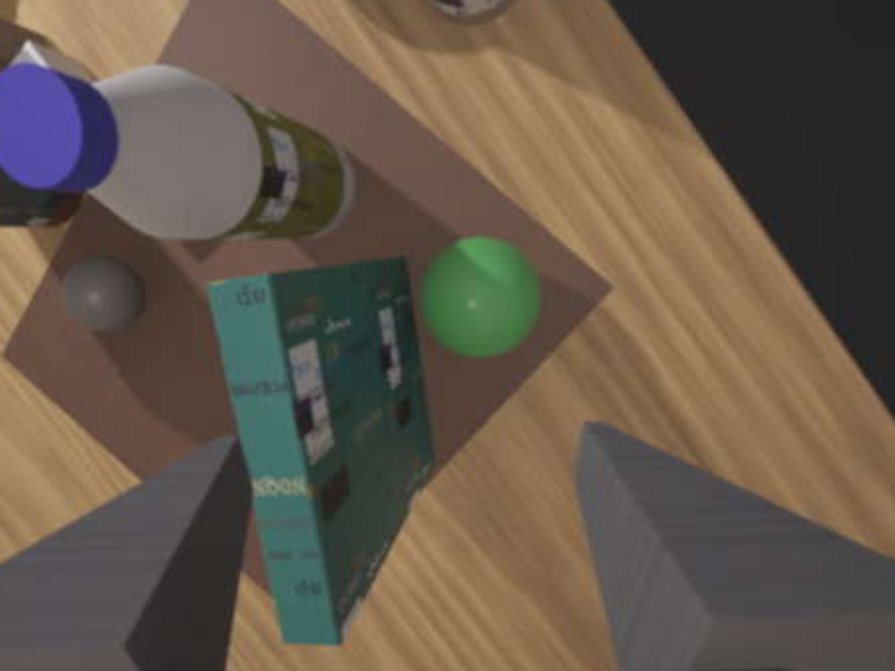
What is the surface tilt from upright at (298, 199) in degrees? 0°.
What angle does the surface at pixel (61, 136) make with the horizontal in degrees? 0°.
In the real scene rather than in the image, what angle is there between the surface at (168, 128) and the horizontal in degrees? 66°.
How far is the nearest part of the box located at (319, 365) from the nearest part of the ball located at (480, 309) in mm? 12 millimeters.
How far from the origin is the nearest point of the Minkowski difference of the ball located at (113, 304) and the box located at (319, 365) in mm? 133 millimeters.
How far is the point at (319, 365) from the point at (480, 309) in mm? 89 millimeters.
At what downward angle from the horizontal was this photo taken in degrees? 76°.
